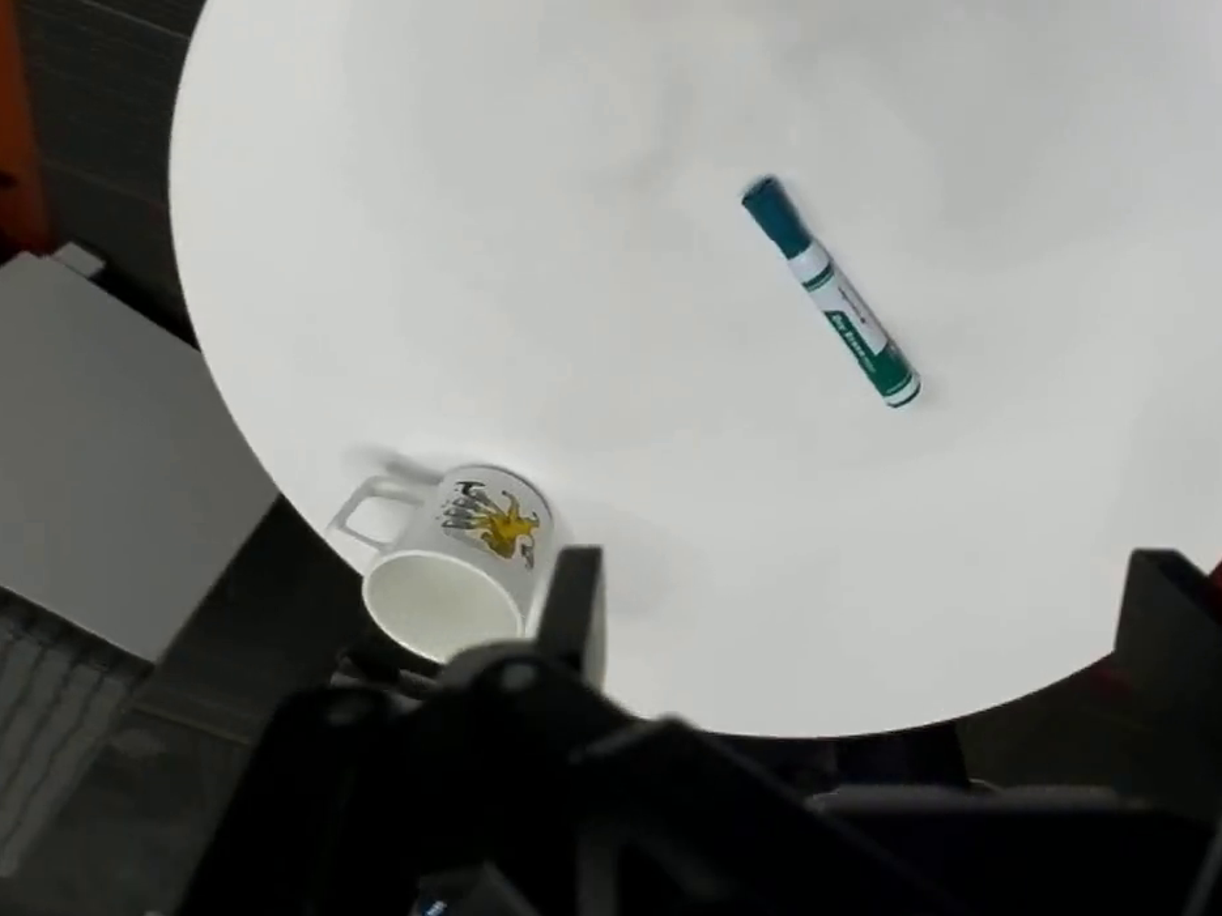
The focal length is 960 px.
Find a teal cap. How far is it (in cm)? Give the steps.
Location: (767, 204)
Edge pixels: (752, 183), (806, 249)
Size in pixels = √((806 − 752)² + (249 − 183)²) = 85 px
Real size ≈ 3.9 cm
Distance from the camera = focal length × real size / size in pixels = 960 × 3.9 / 85 = 44.0 cm
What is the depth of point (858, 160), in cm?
43.0
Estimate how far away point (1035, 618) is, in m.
0.59
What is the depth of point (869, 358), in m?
0.48
